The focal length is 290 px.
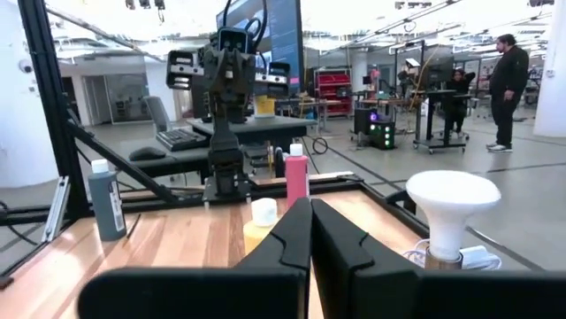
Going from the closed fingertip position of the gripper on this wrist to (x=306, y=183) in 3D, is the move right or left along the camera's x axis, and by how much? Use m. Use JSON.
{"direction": "right", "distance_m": 0.041}

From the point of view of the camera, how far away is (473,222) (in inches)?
95.47

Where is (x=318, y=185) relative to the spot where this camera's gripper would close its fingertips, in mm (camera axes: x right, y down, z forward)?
(91, 52, 716)

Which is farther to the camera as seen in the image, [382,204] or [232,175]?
[232,175]

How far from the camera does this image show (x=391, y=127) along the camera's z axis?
5.002 metres

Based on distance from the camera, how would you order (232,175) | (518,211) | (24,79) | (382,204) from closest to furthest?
(382,204) → (232,175) → (518,211) → (24,79)

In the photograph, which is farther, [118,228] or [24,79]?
[24,79]

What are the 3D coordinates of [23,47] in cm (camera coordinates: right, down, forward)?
(-320.6, -140.0, 351.5)

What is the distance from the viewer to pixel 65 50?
4509 millimetres

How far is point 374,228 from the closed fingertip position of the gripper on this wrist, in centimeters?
52.3

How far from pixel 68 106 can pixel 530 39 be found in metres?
6.836

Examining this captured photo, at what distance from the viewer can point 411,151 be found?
4780 mm

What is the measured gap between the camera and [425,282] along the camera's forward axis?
36mm

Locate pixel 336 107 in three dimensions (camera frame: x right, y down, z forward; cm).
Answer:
(105.1, -105.5, 568.0)

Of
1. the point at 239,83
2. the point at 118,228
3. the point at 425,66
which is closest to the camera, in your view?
the point at 239,83

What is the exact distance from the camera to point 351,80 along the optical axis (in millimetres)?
5486

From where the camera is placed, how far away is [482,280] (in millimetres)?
35

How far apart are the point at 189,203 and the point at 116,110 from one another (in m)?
5.136

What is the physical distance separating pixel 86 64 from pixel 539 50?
782.4 cm

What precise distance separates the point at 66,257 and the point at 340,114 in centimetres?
556.7

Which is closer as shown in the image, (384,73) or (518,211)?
(518,211)

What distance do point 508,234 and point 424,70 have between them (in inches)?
117.74

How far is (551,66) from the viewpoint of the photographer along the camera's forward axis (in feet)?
15.359

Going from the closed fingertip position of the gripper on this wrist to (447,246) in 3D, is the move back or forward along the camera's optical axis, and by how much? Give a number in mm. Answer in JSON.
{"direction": "forward", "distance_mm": 224}

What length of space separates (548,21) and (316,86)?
13.408 ft

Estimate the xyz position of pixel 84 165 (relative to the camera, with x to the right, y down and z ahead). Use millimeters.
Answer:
(-492, 10, 704)

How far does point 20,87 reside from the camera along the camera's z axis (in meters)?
3.529
